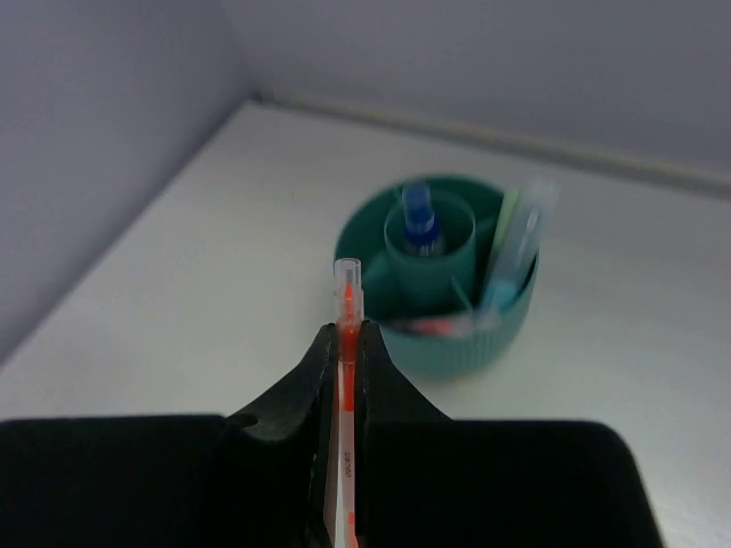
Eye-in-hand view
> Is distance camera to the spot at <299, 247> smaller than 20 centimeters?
no
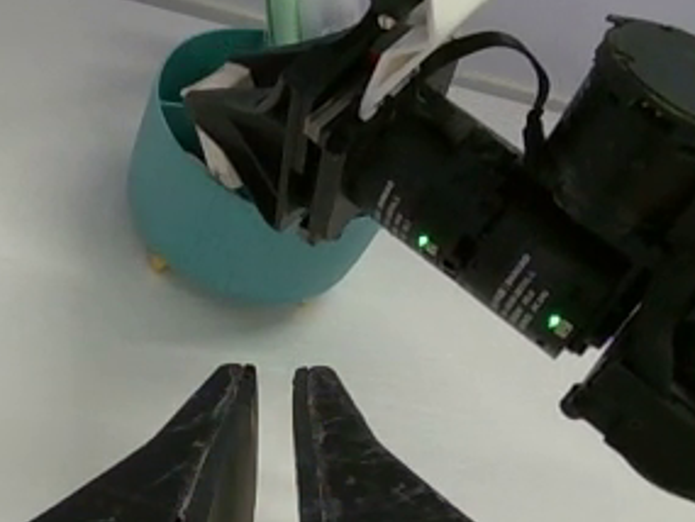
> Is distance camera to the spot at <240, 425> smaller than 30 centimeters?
yes
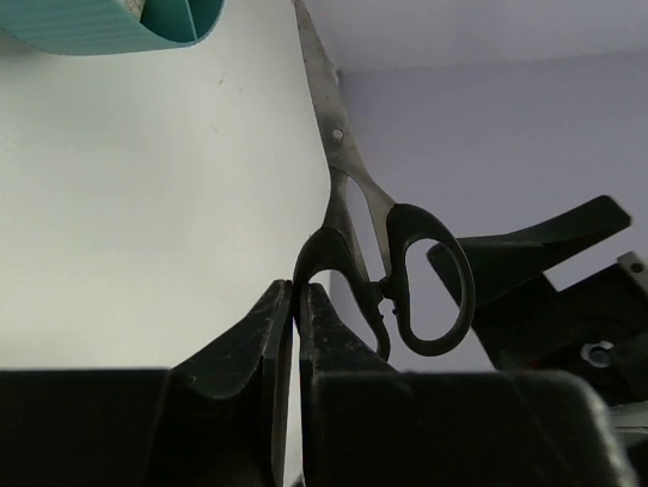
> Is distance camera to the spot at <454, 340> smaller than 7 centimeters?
no
